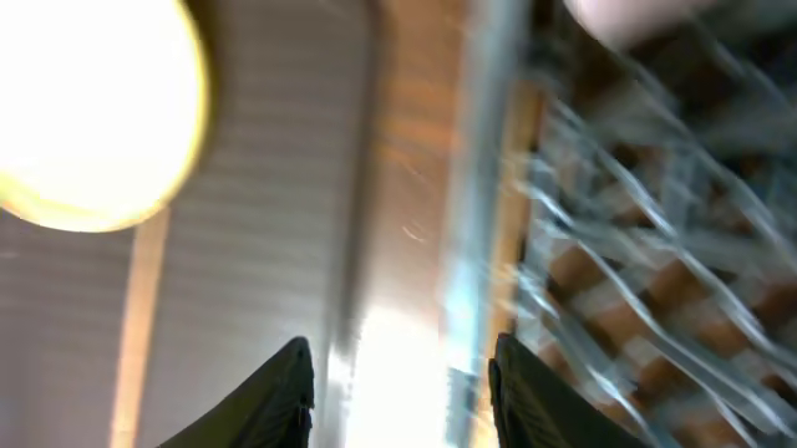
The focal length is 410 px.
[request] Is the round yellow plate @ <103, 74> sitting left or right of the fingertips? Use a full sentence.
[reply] To reach the round yellow plate @ <103, 74>, the hand has to go left.
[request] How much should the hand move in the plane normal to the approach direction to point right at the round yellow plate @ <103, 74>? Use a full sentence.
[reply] To line the gripper up with the round yellow plate @ <103, 74> in its own frame, it should move 199 mm left and 50 mm up.
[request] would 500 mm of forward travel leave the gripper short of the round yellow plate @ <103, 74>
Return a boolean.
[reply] False
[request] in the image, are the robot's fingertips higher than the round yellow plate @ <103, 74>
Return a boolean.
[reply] False.
